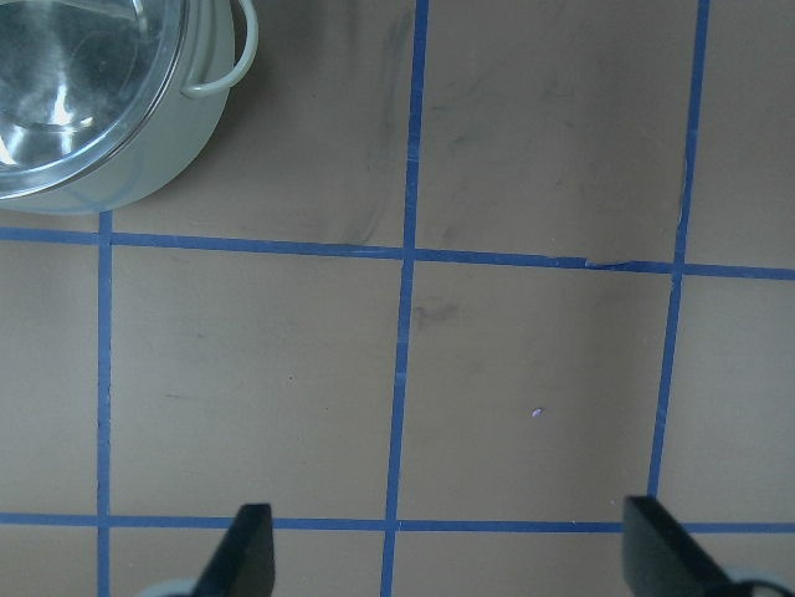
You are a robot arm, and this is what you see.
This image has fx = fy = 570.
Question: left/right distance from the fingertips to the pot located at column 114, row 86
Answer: Around 20.3 centimeters left.

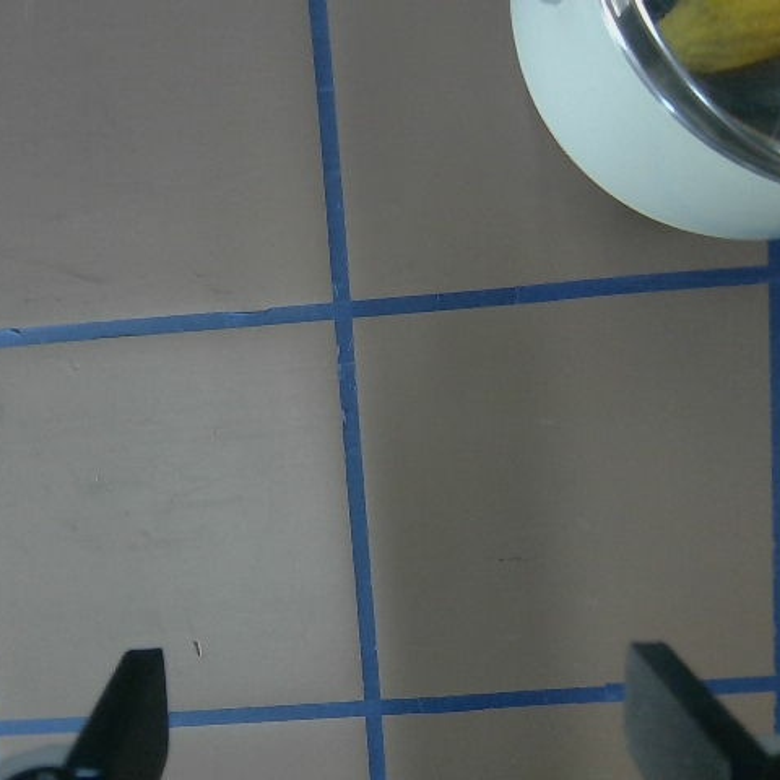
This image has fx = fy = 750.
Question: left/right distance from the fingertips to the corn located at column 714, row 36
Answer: Around 15.6 centimeters right.

